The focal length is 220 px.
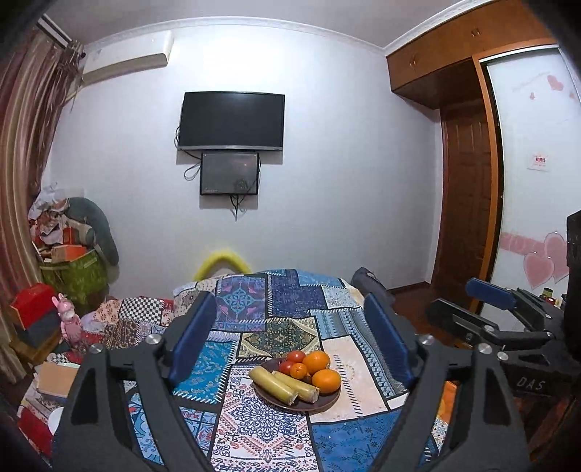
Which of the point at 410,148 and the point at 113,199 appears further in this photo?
the point at 410,148

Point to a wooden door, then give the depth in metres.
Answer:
[468,203], 1.621 metres

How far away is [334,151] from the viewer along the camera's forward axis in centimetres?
164.0

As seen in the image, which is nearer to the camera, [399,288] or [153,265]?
[153,265]

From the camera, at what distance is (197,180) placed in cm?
142.3

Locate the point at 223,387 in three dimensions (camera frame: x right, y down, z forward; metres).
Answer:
(-0.147, 0.334, 0.385)

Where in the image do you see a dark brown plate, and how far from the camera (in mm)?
(320, 402), 361 mm

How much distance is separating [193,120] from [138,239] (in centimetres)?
93.9

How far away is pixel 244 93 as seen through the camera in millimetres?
1320

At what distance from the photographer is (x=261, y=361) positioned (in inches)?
19.25

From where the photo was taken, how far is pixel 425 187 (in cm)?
195.9

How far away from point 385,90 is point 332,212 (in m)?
1.315

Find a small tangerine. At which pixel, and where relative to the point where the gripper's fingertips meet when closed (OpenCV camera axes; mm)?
(298, 370), offset (14, 252, 276)

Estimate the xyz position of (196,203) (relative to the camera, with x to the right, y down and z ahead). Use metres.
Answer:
(-0.659, -0.217, 1.451)

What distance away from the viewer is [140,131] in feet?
4.022

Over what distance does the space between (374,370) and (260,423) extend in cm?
29.1

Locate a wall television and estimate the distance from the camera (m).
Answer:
(232, 122), 1.341 m

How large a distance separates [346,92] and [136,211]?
1.911 meters

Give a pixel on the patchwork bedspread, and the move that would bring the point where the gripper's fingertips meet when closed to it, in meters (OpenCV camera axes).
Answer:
(283,312), offset (-0.028, 0.226, 0.587)

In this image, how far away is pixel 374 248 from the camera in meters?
1.912

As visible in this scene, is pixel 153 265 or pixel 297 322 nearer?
pixel 297 322

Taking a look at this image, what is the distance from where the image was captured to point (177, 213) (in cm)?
142.4
